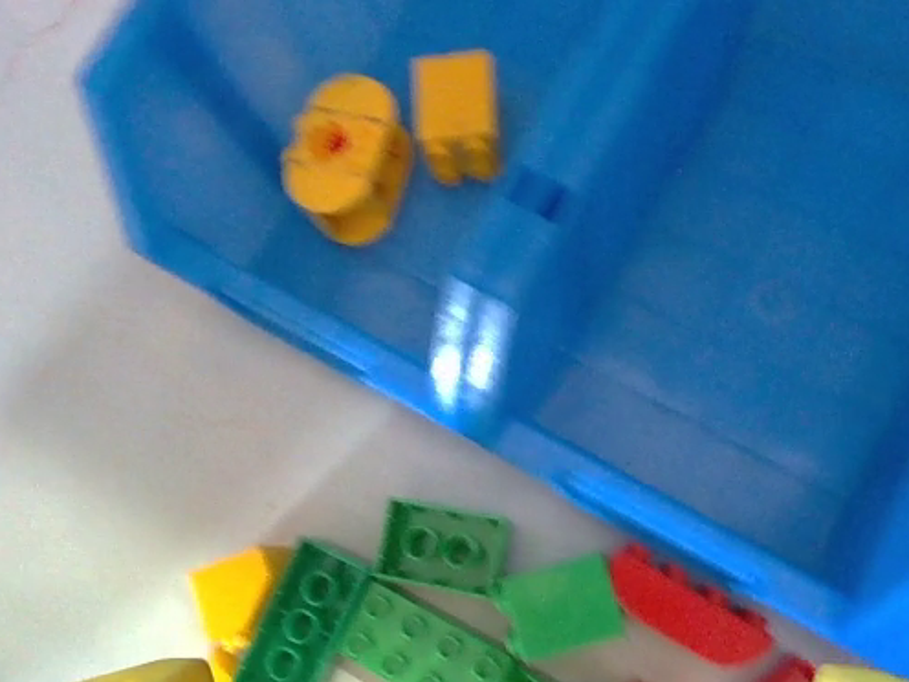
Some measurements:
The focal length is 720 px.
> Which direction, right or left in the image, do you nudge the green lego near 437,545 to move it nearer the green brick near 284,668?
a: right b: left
b
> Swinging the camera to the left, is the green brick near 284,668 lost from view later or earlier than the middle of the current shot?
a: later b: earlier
a
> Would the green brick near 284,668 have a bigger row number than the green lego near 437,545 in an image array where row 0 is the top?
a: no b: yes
b
